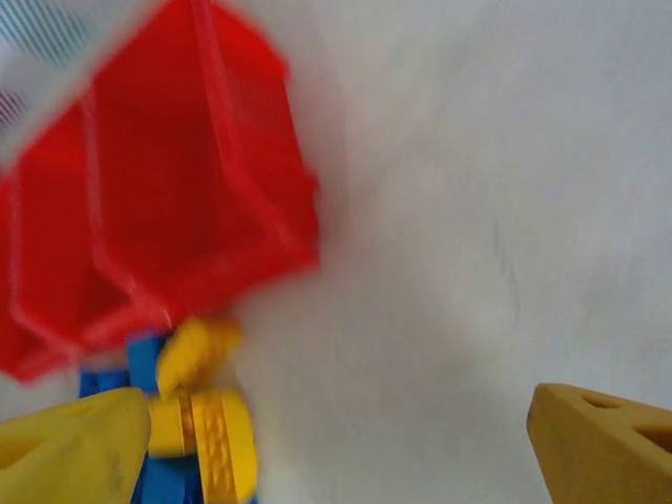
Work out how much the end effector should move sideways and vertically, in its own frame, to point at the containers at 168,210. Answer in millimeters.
118 millimeters left, 30 millimeters down.
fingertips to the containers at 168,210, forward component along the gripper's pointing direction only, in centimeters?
Around 20.8 centimeters.
